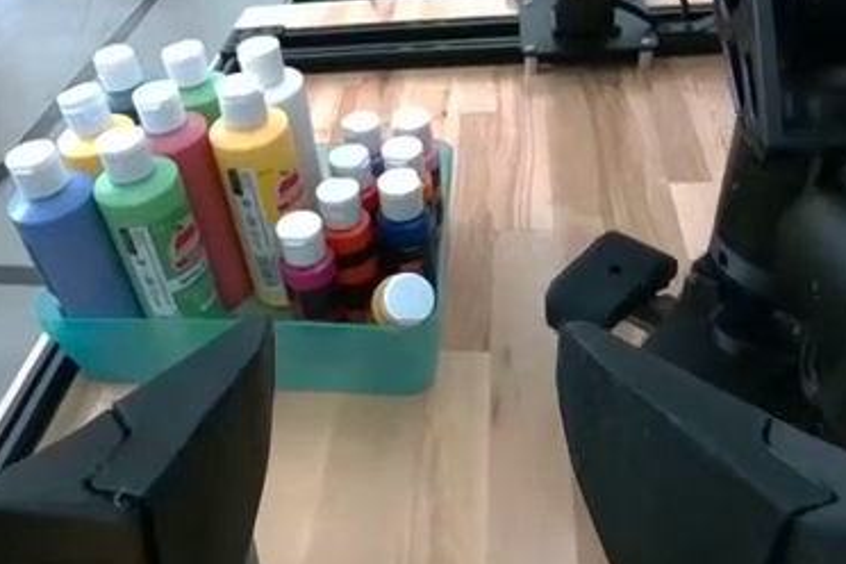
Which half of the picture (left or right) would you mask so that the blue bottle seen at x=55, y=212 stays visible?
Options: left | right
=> right
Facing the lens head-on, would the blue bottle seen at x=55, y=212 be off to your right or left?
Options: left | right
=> right
